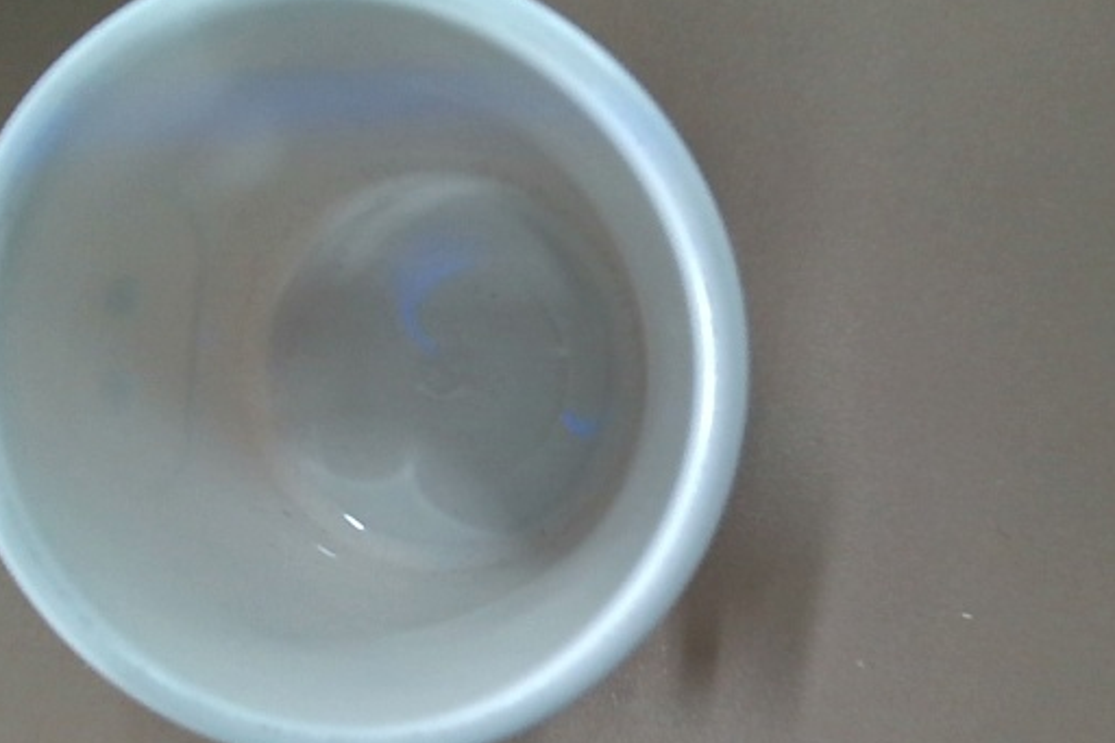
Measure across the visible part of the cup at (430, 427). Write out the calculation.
Actual span ≈ 10.0 cm
Edges: (29, 93), (659, 618)
Span in the image = √((659 - 29)² + (618 - 93)²) = 820 px
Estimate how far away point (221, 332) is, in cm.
16.6
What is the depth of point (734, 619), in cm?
18.5
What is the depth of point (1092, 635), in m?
0.183
